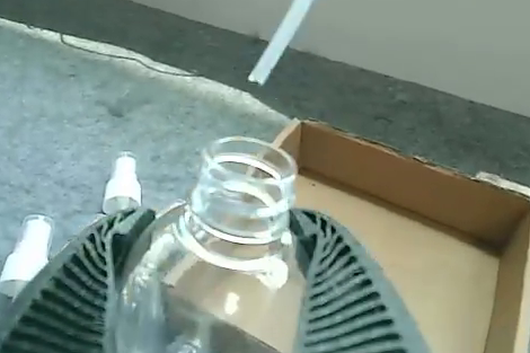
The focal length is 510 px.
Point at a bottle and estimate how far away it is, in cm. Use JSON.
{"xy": [214, 282], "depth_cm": 9.9}
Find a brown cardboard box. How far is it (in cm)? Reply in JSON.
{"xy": [455, 239], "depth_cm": 31.2}
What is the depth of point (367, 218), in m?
0.324
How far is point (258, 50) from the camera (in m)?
0.500
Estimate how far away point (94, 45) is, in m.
0.494
